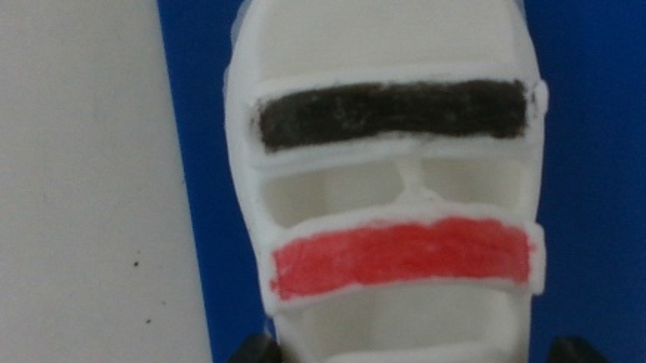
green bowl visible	no
shoe visible	yes
